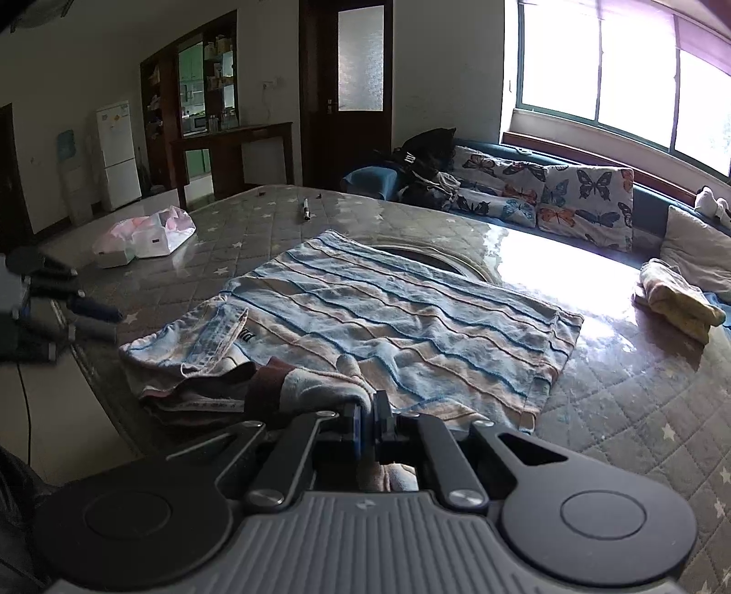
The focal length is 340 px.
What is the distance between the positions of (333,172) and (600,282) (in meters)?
2.693

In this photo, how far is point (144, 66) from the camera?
298.0 centimetres

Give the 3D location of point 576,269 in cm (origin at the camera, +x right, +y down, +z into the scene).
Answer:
(36.6, -8.1, 50.1)

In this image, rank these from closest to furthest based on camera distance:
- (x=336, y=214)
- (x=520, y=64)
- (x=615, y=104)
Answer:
(x=336, y=214) < (x=615, y=104) < (x=520, y=64)

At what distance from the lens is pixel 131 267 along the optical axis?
503 mm

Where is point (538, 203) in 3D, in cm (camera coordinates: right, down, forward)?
(97.9, -63.7, 166.1)

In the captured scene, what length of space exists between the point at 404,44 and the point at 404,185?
118.2 centimetres

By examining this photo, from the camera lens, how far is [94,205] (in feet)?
10.849

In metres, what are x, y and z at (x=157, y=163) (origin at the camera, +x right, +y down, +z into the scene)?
(-3.021, -2.212, 3.869)

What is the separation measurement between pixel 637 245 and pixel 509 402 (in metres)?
1.942

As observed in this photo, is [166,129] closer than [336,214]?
No

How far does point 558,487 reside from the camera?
0.052 metres

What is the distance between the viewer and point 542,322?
0.371 m

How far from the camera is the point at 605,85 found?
167.4 centimetres

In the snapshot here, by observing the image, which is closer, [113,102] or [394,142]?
[394,142]

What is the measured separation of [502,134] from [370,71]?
132.5cm

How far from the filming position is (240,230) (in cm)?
61.7

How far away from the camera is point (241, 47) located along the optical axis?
90.99 inches

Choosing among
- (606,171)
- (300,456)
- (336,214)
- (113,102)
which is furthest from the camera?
(113,102)

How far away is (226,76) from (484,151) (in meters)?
2.861

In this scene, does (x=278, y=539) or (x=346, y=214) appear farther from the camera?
(x=346, y=214)

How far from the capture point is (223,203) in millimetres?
793

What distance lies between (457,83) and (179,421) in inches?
92.31
